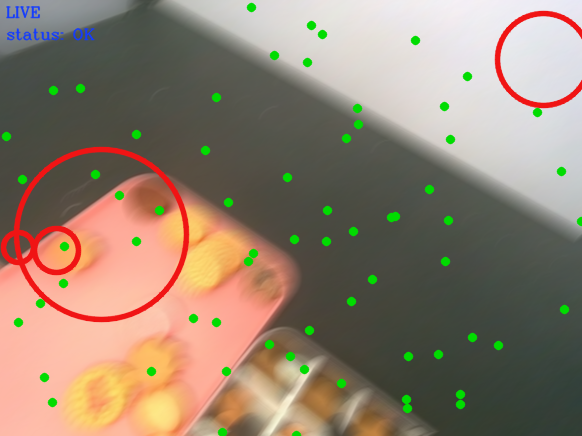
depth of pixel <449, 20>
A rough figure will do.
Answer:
49 cm
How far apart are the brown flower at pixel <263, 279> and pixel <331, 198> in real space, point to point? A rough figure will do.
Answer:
15 cm
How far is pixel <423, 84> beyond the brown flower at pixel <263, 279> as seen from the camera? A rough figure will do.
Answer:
17 cm
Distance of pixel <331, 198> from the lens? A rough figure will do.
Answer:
49 cm
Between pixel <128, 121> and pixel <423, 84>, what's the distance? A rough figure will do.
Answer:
41 cm
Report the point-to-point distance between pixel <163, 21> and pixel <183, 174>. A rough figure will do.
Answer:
37 cm
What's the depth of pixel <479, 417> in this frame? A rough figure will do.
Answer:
36 cm
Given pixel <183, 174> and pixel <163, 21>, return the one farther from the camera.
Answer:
pixel <163, 21>
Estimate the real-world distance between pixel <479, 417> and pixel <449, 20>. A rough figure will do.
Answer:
45 cm
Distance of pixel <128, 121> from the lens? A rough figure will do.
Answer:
51 cm
